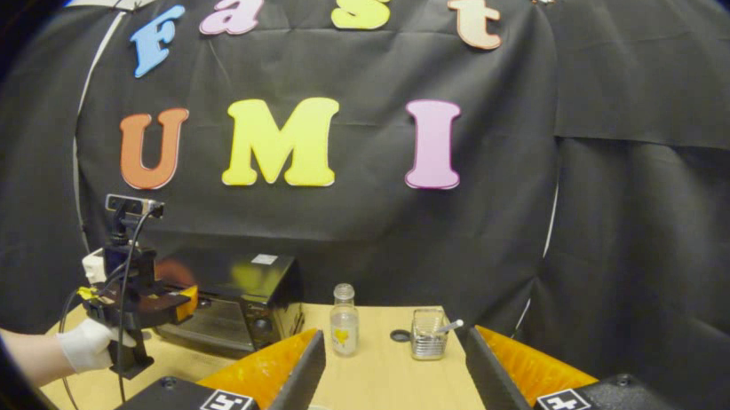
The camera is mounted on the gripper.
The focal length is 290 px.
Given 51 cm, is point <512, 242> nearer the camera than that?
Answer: no
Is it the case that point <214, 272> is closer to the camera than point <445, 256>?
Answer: yes
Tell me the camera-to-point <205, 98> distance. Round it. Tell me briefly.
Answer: The distance from the camera to point <205, 98> is 75 cm.
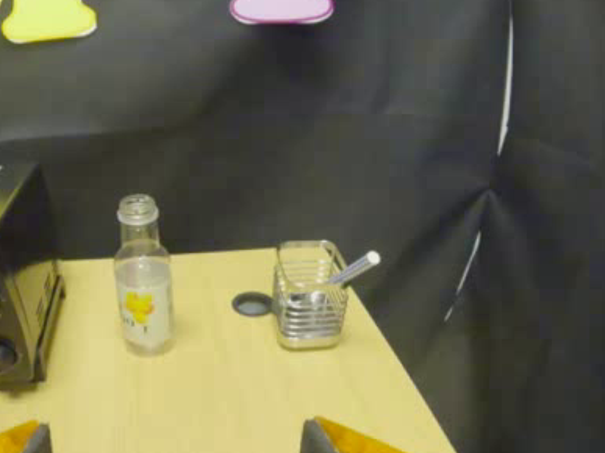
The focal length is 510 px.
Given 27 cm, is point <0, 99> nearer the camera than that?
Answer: no
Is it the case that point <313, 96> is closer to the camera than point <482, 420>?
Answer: yes
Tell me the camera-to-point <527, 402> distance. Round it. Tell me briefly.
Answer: The distance from the camera to point <527, 402> is 83 cm.
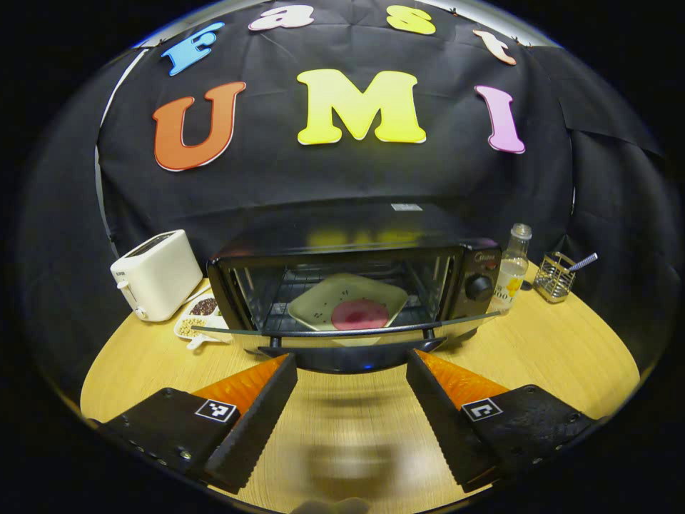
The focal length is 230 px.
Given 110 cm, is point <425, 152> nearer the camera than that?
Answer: yes
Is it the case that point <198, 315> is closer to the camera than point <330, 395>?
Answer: no
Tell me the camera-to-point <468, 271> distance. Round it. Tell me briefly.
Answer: The distance from the camera to point <468, 271> is 21 cm.
